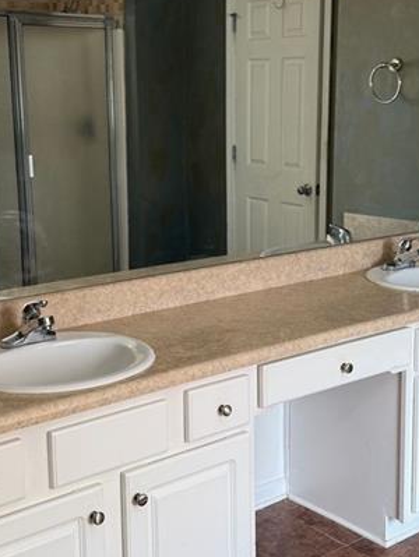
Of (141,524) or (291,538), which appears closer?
(141,524)

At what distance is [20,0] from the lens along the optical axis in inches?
93.0

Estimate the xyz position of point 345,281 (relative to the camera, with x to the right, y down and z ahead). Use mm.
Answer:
(471, 10, 3103)

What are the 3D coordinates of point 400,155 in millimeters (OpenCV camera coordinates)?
(724, -467, 3406)

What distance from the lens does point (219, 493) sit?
2.30m

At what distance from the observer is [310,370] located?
244 centimetres

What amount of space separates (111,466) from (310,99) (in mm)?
1513

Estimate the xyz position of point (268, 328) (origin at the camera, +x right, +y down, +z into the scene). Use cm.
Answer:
(16, 14, 249)

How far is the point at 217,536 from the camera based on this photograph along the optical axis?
7.62 feet

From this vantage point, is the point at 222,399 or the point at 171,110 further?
the point at 171,110

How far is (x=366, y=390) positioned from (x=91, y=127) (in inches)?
46.5

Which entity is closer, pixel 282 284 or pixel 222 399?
pixel 222 399

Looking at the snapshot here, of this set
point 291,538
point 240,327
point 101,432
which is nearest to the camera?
point 101,432

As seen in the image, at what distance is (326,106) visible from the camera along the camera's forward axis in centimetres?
306

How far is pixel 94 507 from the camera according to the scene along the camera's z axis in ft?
6.72

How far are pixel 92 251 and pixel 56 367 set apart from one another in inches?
16.2

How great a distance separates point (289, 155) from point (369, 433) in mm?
948

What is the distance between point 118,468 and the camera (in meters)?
2.08

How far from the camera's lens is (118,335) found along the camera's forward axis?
2.38 metres

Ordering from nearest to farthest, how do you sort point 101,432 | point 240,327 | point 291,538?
point 101,432 < point 240,327 < point 291,538

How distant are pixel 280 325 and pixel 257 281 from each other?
450mm

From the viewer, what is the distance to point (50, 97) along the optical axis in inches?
97.1

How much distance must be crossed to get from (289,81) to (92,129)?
29.9 inches
